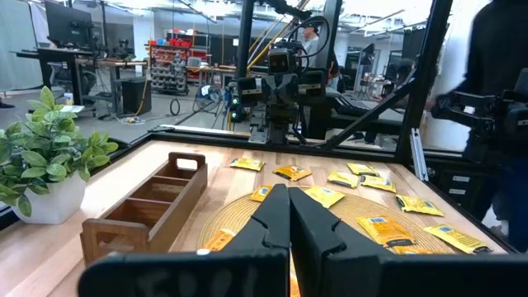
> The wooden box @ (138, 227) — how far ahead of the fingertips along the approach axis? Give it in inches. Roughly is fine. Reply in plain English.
Counting only the direction the gripper points, the wooden box @ (138, 227) is ahead of the jaw tips by 6 in.
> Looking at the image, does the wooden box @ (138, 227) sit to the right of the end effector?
No
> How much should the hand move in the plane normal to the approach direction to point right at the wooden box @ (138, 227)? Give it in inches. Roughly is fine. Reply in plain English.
To center the wooden box @ (138, 227) on the tool axis, the gripper moves 6 in to the left and 5 in down.
